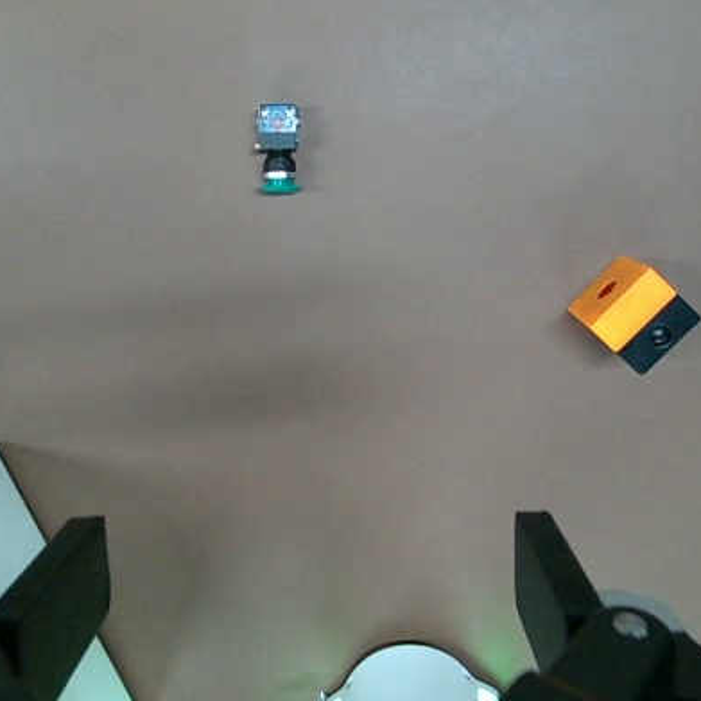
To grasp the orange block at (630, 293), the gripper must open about 7.3 cm.
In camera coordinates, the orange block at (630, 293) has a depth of 58.3 cm.
